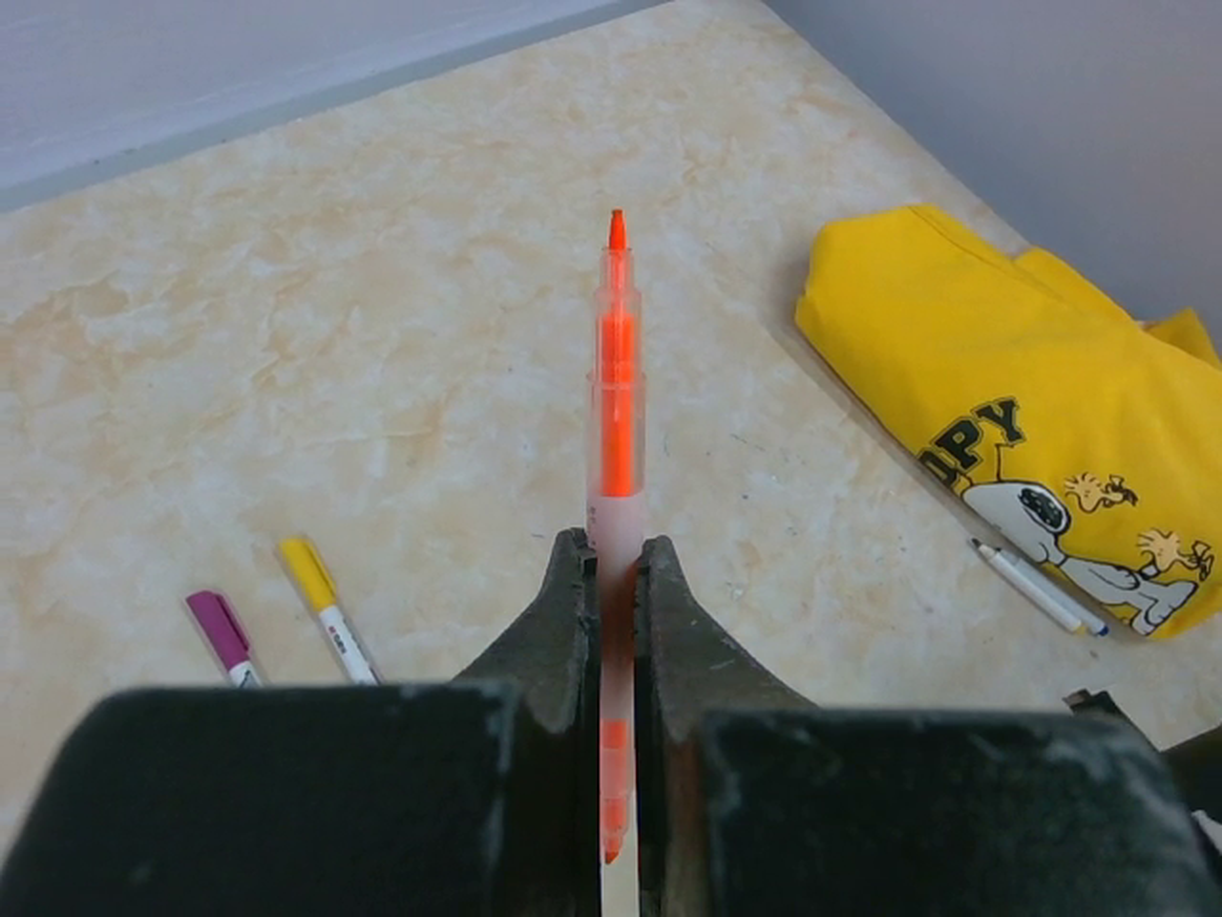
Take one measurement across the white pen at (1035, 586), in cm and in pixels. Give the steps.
Actual size ≈ 9.5 cm
Opposite edges: (975, 539), (1097, 635)
Apparent size = √((1097 - 975)² + (635 - 539)²) = 155 px
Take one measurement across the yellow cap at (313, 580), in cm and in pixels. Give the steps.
Actual size ≈ 4.1 cm
Opposite edges: (290, 538), (329, 607)
Apparent size = √((329 - 290)² + (607 - 538)²) = 79 px
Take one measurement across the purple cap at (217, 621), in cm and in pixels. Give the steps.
Actual size ≈ 3.9 cm
Opposite edges: (201, 593), (241, 662)
Apparent size = √((241 - 201)² + (662 - 593)²) = 80 px
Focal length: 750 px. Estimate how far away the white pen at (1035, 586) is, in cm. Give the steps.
Depth = focal length × actual size / apparent size = 750 × 9.5 / 155 = 46.0 cm
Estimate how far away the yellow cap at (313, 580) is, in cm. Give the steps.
Depth = focal length × actual size / apparent size = 750 × 4.1 / 79 = 38.9 cm
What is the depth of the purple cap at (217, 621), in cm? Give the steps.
Depth = focal length × actual size / apparent size = 750 × 3.9 / 80 = 36.6 cm
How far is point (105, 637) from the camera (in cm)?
34.6
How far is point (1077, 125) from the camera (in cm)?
61.4
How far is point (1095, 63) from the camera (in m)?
0.586
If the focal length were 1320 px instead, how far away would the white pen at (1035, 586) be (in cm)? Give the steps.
Depth = focal length × actual size / apparent size = 1320 × 9.5 / 155 = 80.9 cm
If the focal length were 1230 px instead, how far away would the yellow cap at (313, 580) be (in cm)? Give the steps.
Depth = focal length × actual size / apparent size = 1230 × 4.1 / 79 = 63.8 cm
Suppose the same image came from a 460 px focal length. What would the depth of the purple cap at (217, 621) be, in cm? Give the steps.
Depth = focal length × actual size / apparent size = 460 × 3.9 / 80 = 22.4 cm
